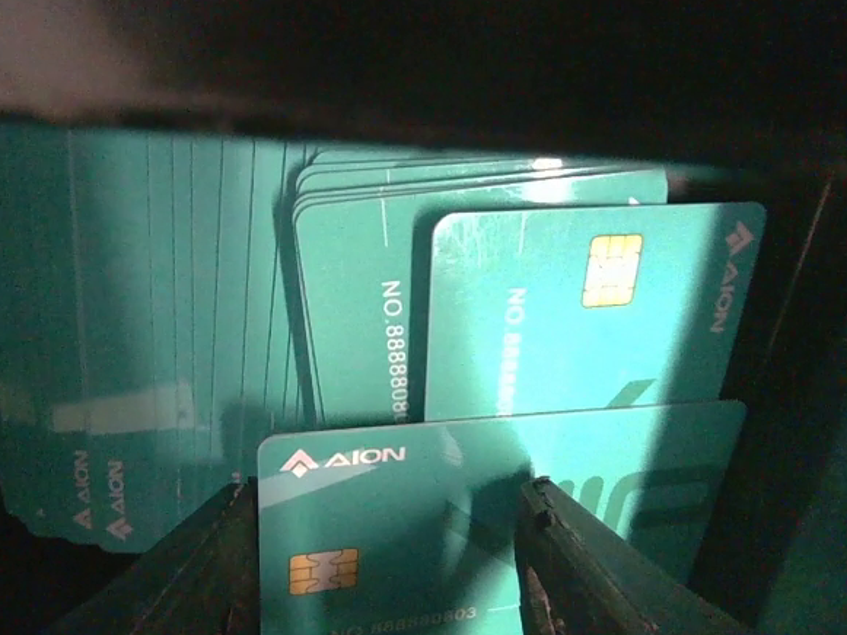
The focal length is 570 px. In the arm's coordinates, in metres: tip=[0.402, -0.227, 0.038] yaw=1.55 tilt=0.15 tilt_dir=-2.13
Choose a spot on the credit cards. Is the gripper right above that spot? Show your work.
Credit cards: pixel (359, 290)
Spot straight below the gripper: (390, 515)
Error right in the picture ≈ -0.003 m
Error up in the picture ≈ 0.040 m
Picture right, in the arm's axes = (cos(yaw), sin(yaw)) = (cos(1.55), sin(1.55)) = (0.021, 1.000)
Picture up, in the arm's axes = (-sin(yaw), cos(yaw)) = (-1.000, 0.021)
Move = error right × picture right + error up × picture up = -0.003 × (0.021, 1.000) + 0.040 × (-1.000, 0.021) = (-0.040, -0.002) m
Target = tip + move = (0.402, -0.227) + (-0.040, -0.002) = (0.362, -0.229) m
Distance to move = √((-0.040)² + (-0.002)²) = 0.040 m
Lined up (within 0.02 m)? 0.040 ≥ 0.02, so no
